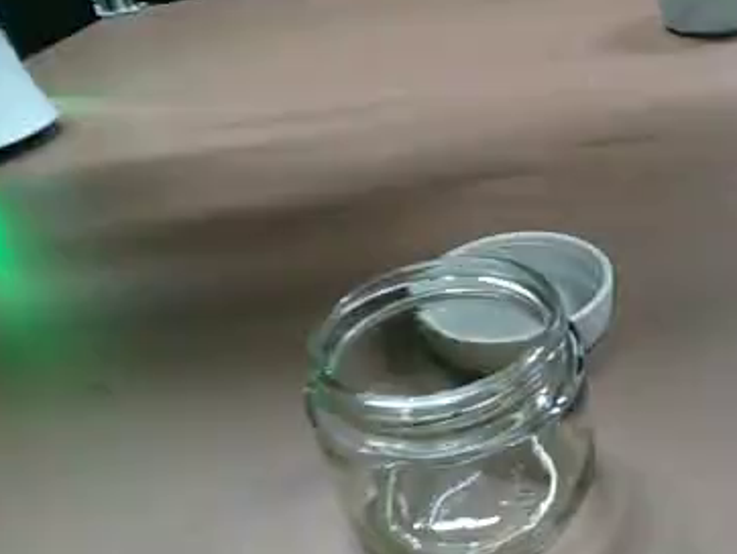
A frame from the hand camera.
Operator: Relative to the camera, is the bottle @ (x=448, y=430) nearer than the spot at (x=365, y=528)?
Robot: yes
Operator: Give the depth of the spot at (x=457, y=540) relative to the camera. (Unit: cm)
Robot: 23.3 centimetres
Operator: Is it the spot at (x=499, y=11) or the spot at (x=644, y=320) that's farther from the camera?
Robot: the spot at (x=499, y=11)
